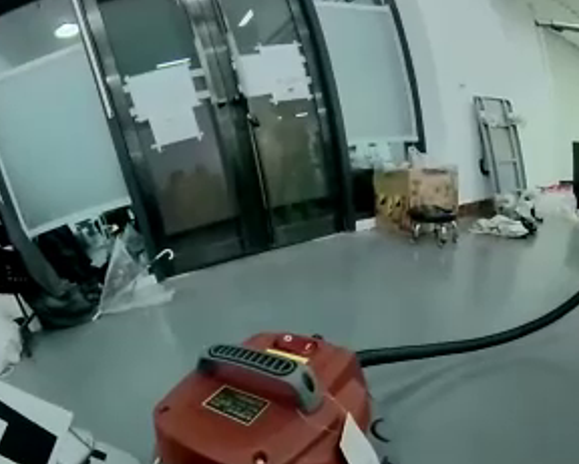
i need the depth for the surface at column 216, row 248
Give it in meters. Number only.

2.44

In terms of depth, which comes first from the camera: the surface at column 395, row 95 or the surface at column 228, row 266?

surface at column 228, row 266

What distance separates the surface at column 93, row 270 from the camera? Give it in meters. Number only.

2.23

